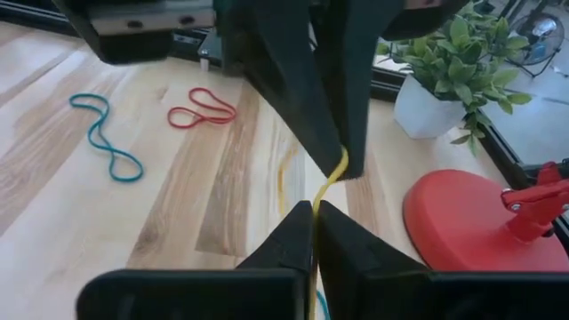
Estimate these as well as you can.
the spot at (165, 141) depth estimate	0.296 m
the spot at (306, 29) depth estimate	0.108 m
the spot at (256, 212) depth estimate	0.258 m
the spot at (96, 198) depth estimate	0.235 m
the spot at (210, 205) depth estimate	0.253 m
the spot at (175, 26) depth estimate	0.118 m
